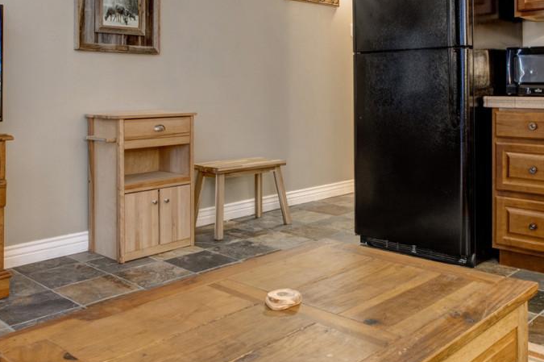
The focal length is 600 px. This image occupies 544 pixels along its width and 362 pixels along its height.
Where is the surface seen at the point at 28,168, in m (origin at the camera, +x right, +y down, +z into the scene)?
(-1.42, -0.10, 3.65)

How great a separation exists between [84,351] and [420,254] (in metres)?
2.58

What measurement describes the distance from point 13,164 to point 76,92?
0.57 metres

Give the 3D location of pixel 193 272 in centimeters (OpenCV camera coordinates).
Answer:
(-42, 47, 345)

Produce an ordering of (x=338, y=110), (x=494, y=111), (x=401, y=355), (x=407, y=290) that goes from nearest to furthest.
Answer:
(x=401, y=355) < (x=407, y=290) < (x=494, y=111) < (x=338, y=110)

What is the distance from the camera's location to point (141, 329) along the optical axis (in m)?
1.51

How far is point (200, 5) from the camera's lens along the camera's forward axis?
4.36 m

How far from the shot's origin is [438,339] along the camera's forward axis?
1408 mm

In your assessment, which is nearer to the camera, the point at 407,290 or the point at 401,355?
the point at 401,355

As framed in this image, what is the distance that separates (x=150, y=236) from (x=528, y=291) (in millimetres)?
2570

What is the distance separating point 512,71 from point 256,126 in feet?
7.09

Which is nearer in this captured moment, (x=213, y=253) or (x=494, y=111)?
(x=494, y=111)

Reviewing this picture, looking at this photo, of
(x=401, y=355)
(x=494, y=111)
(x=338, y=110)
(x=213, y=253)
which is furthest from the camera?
(x=338, y=110)

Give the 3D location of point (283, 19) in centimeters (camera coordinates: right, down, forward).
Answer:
(10, -139, 496)

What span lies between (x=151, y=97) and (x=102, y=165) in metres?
0.66

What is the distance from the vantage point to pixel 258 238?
417 cm

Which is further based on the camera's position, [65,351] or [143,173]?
[143,173]

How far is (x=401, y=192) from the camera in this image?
361cm

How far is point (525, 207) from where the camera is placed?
10.5 feet

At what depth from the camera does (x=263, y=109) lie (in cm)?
494

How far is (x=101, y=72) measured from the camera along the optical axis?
3.90m

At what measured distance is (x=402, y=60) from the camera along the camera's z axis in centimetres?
346

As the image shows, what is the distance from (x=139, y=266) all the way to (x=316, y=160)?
2267 mm
